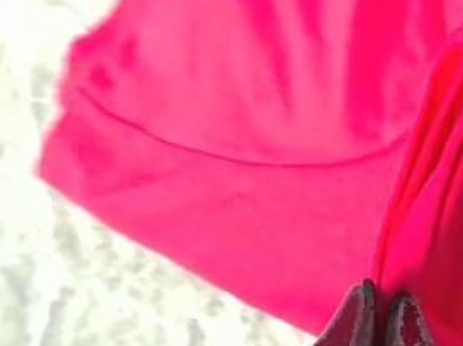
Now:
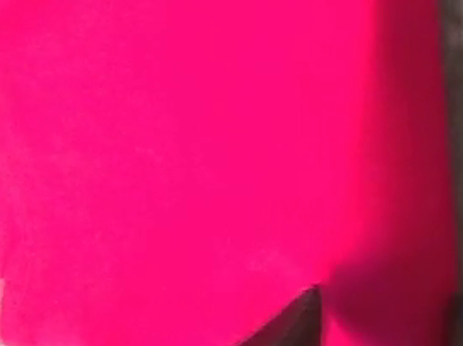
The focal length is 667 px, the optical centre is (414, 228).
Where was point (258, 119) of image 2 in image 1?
out of view
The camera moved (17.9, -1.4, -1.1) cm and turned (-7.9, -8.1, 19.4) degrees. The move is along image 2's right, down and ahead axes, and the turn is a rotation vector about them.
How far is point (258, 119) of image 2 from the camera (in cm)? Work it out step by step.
Match in image 1: out of view, so can't triangulate
Depth by eye ≈ 16.5 cm
